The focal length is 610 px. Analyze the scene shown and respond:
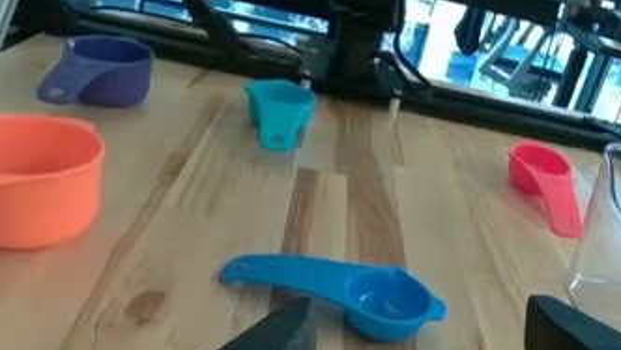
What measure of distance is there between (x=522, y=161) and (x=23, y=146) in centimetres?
42.8

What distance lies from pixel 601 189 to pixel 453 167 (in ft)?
0.691

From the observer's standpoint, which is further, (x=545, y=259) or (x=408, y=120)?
(x=408, y=120)

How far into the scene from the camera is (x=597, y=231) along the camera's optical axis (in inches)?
19.71

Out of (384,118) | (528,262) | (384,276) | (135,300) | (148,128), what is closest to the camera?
(135,300)

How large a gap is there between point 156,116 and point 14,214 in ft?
0.822

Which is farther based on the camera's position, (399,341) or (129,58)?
(129,58)

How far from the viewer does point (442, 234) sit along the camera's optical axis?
18.60 inches

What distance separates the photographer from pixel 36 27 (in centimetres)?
72.8

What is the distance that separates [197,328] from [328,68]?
46.3 cm

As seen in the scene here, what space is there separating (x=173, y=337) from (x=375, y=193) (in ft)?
0.808

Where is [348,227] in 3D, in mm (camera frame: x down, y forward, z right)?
(40, 458, 30)

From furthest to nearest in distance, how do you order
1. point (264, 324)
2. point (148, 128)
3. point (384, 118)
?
point (384, 118)
point (148, 128)
point (264, 324)

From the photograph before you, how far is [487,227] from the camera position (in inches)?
19.73

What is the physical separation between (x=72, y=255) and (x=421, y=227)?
0.255 m

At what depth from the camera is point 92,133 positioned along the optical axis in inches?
14.91

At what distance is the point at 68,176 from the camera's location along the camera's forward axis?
341mm

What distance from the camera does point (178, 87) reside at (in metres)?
0.664

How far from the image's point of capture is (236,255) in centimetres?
39.7

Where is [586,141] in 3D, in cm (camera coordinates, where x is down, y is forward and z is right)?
(-4.3, 74.6, 35.2)

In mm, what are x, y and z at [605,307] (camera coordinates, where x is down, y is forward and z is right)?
(97, 418, 215)

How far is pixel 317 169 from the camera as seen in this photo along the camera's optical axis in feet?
1.766

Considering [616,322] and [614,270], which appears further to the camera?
[614,270]
